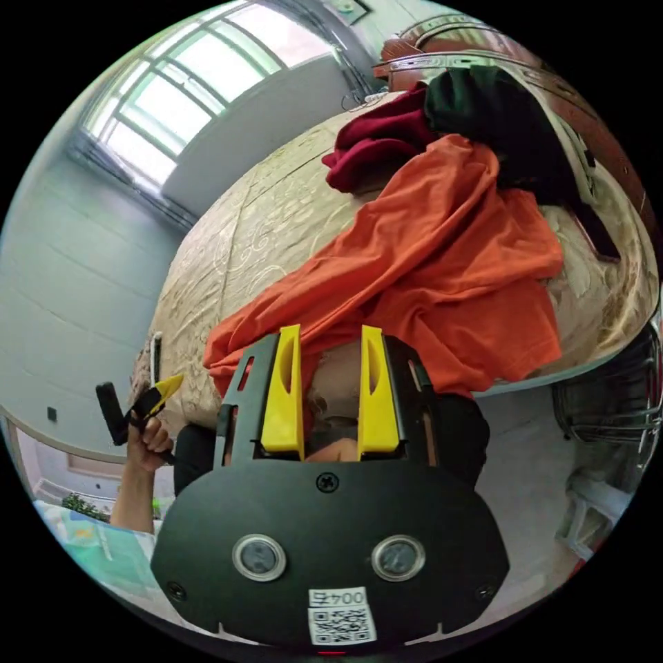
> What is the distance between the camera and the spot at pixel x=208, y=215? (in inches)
49.8
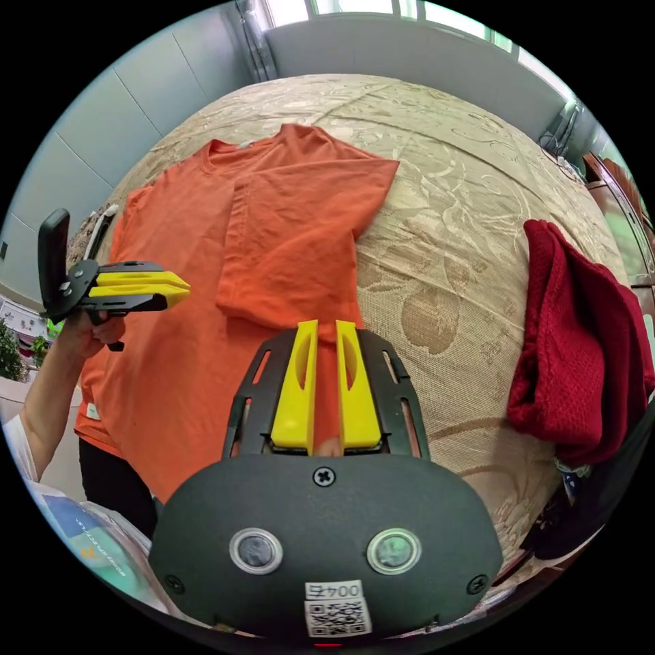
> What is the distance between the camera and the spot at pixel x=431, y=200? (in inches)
8.7
